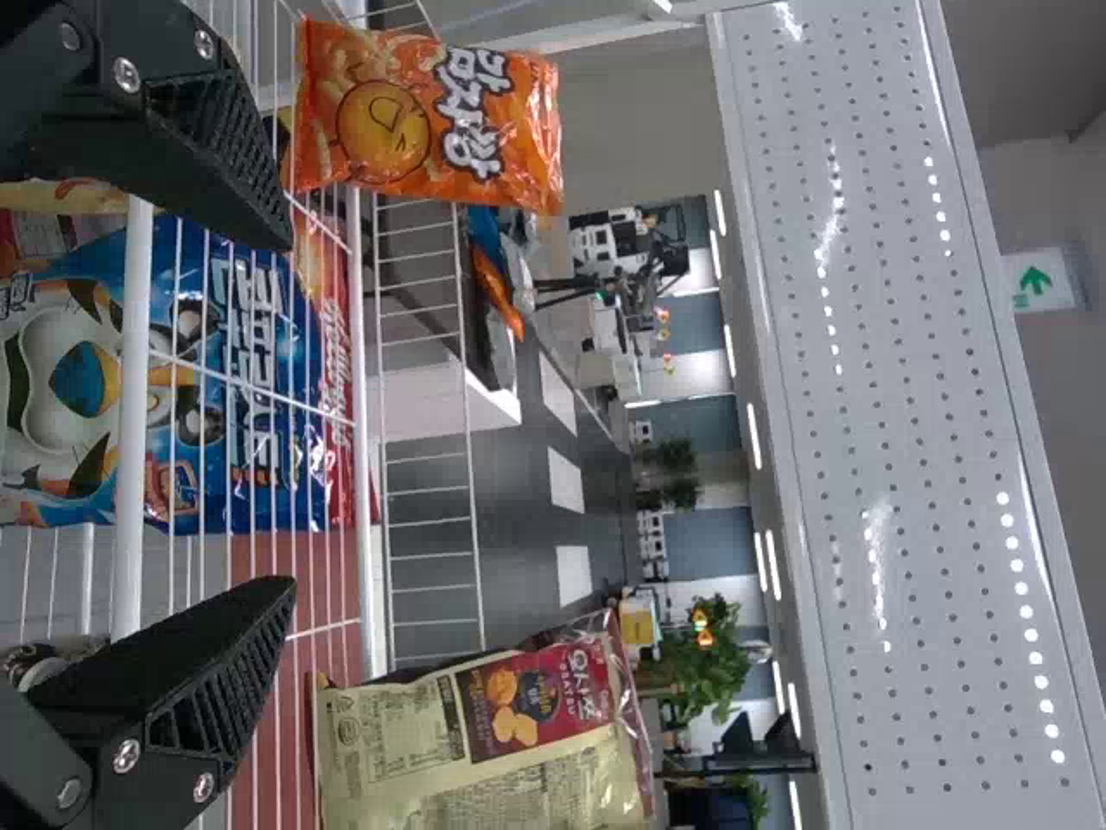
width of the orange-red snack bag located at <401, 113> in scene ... 0.126 meters.
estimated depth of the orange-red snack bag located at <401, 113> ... 0.541 meters.
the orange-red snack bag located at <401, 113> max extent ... 0.219 meters.
